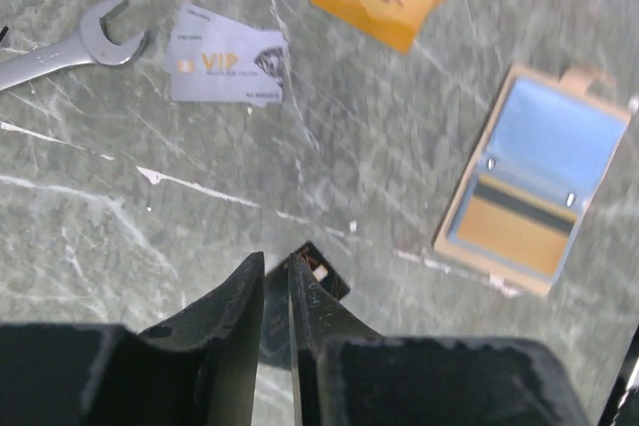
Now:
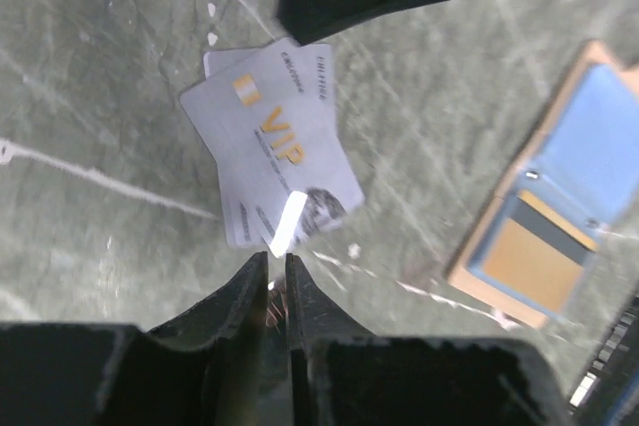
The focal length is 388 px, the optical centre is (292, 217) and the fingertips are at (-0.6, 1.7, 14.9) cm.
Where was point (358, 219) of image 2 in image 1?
[352, 204]
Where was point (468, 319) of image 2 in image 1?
[466, 283]
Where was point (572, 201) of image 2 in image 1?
[536, 182]
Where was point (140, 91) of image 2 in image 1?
[216, 141]
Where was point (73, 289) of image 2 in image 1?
[187, 249]
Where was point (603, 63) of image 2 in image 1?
[527, 78]
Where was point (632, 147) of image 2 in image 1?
[585, 133]
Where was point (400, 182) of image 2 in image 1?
[379, 177]
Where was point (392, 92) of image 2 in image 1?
[360, 122]
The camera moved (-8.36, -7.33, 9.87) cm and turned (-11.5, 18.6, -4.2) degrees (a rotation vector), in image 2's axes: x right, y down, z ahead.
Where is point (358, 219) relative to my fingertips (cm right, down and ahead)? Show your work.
Match in image 1: (352, 204)
Lens distortion: small
Corrected for the turn = (352, 204) rotated by (11.5, -18.6, 4.2) degrees = (228, 124)
Disparity in x = 228 - 358 = -130 px
Pixels from centre = 228 - 292 = -64 px
Depth = (focal length * move right - pixels from centre * move ahead) / disparity = (388 * (-8.36) - (-64) * 9.87) / (-130) = (-3243.68 - (-631.68)) / (-130) = -2612 / (-130) = 20.1 cm
Right of the camera = (x - centre x) * depth / focal length = (358 - 292) * 20.1 / 388 = 3.4 cm
Down from the camera = (y - centre y) * depth / focal length = (219 - 217) * 20.1 / 388 = 0.1 cm
Offset = (right, down, depth) - fingertips = (3.4, 0.1, 20.1) - (-0.6, 1.7, 14.9) = (4.0, -1.6, 5.2) cm
Would closing now pinch that exact spot? no
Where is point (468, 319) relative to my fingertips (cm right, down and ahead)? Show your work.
Match in image 1: (466, 283)
Lens distortion: small
Corrected for the turn = (466, 283) rotated by (11.5, -18.6, 4.2) degrees = (326, 209)
Disparity in x = 326 - 468 = -142 px
Pixels from centre = 326 - 292 = 34 px
Depth = (focal length * move right - pixels from centre * move ahead) / disparity = (388 * (-8.36) - 34 * 9.87) / (-142) = (-3243.68 - 335.58) / (-142) = -3579.26 / (-142) = 25.2 cm
Right of the camera = (x - centre x) * depth / focal length = (468 - 292) * 25.2 / 388 = 11.4 cm
Down from the camera = (y - centre y) * depth / focal length = (319 - 217) * 25.2 / 388 = 6.6 cm
Offset = (right, down, depth) - fingertips = (11.4, 6.6, 25.2) - (-0.6, 1.7, 14.9) = (12.0, 4.9, 10.3) cm
Would closing now pinch that exact spot? no
